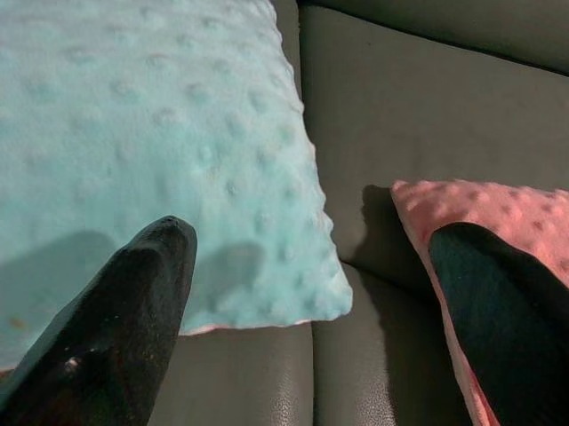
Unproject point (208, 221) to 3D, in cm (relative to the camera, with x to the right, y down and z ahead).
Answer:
(-3.6, 0.4, 16.0)

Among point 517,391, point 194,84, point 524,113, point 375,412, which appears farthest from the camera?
point 524,113

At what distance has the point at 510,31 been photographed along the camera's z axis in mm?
411

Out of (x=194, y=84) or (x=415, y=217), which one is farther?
(x=415, y=217)

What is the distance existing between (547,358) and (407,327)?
0.209 meters

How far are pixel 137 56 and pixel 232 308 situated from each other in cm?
12.6

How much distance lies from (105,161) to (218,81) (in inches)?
2.50

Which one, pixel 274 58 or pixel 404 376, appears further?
pixel 404 376

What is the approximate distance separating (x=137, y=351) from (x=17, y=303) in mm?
93

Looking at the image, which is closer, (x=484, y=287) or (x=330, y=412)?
(x=484, y=287)

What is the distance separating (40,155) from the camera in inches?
5.06

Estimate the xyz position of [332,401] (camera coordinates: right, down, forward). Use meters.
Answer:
(0.027, 0.118, 0.226)

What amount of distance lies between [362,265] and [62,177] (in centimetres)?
20.9

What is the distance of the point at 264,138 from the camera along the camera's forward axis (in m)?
0.173

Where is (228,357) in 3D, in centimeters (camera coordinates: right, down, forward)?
(-3.7, 8.7, 21.6)

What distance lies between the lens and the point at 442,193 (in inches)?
10.56

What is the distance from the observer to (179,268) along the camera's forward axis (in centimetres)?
9.0

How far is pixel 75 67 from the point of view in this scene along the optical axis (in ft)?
0.453

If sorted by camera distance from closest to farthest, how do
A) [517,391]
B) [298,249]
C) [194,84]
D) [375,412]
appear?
1. [517,391]
2. [194,84]
3. [298,249]
4. [375,412]

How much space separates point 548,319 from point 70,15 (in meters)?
0.187

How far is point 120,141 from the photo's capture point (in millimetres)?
139

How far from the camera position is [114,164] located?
138 millimetres

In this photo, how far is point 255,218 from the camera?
173 millimetres
